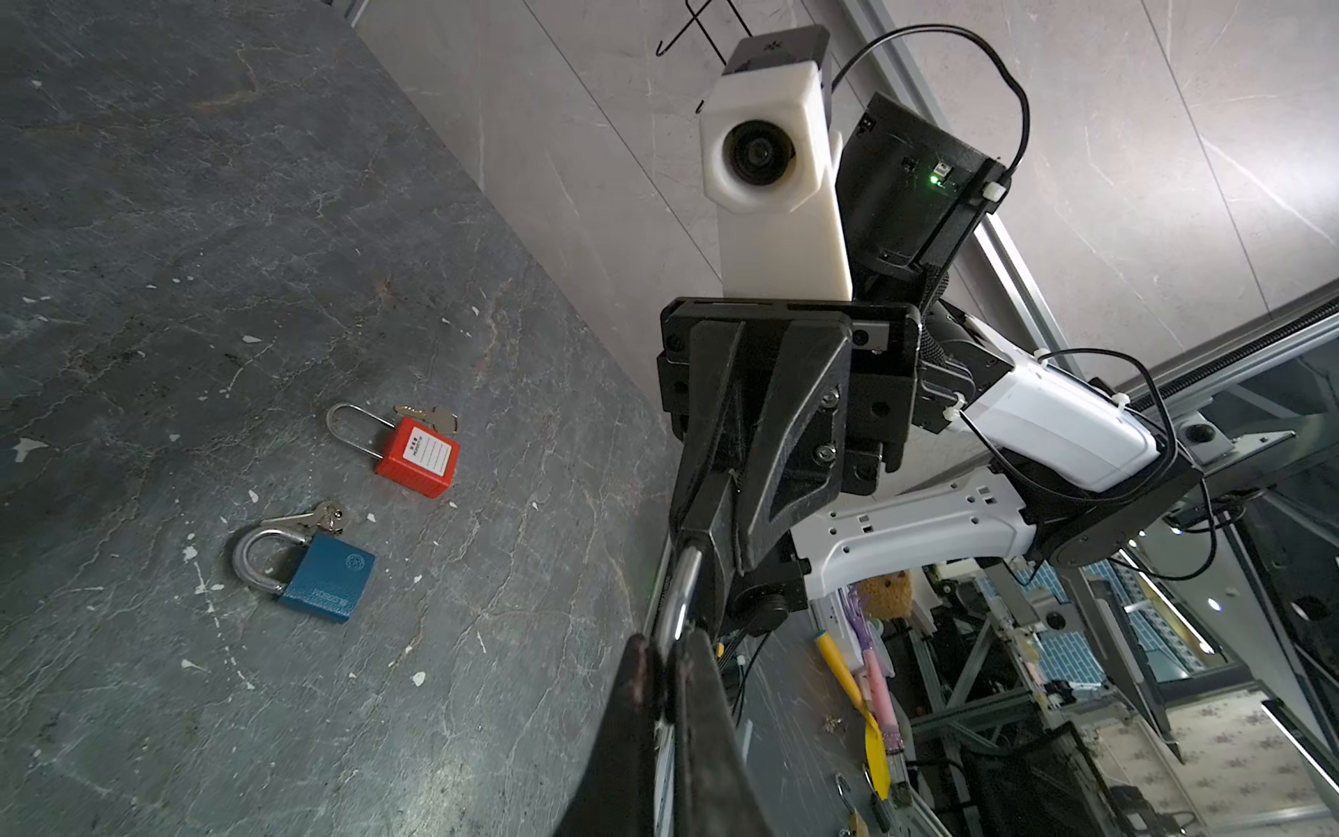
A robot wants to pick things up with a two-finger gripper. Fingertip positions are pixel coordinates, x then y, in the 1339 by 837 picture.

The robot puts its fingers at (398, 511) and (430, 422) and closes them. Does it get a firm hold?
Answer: Yes

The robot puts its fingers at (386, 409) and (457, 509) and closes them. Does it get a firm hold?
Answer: Yes

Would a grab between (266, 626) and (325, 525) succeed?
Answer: Yes

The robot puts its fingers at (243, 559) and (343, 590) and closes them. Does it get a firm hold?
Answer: No

